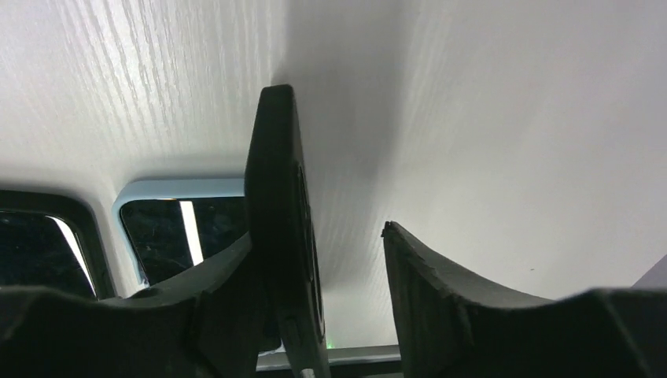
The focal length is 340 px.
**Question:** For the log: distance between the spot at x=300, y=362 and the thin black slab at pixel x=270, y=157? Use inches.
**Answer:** Between the spot at x=300, y=362 and the thin black slab at pixel x=270, y=157, the distance is 3.2 inches.

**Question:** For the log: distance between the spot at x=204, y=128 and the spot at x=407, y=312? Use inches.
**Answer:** Between the spot at x=204, y=128 and the spot at x=407, y=312, the distance is 4.2 inches.

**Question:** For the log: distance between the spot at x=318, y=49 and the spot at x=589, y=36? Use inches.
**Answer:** Between the spot at x=318, y=49 and the spot at x=589, y=36, the distance is 4.5 inches.

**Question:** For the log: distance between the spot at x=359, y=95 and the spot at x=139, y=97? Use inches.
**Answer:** Between the spot at x=359, y=95 and the spot at x=139, y=97, the distance is 3.5 inches.

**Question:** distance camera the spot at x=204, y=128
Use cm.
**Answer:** The spot at x=204, y=128 is at a depth of 14.3 centimeters.

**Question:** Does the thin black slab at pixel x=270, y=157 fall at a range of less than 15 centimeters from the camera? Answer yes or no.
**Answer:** yes

